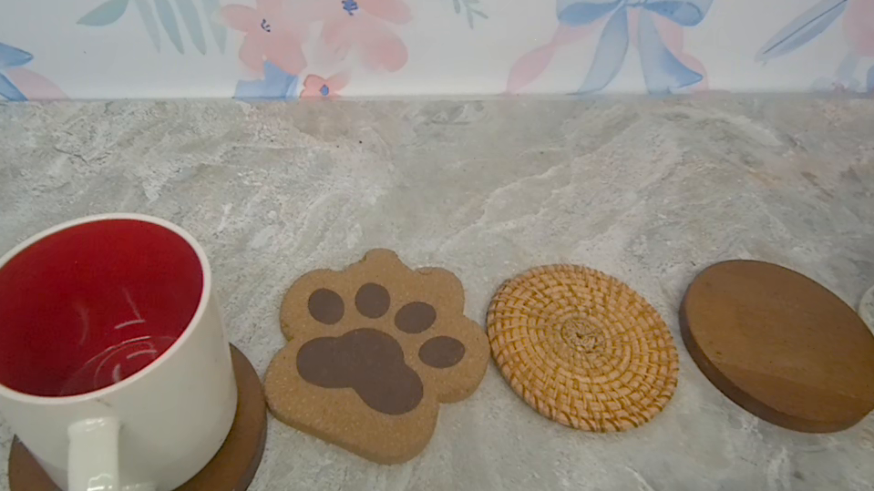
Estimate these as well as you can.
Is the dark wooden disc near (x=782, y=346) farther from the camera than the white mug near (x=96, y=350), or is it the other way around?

the dark wooden disc

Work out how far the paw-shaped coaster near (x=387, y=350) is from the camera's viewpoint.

325 mm

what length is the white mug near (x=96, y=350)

109 mm

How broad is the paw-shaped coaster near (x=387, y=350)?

109 mm

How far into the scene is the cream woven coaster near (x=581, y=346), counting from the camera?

340 mm

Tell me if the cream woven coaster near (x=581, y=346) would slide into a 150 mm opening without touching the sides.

yes

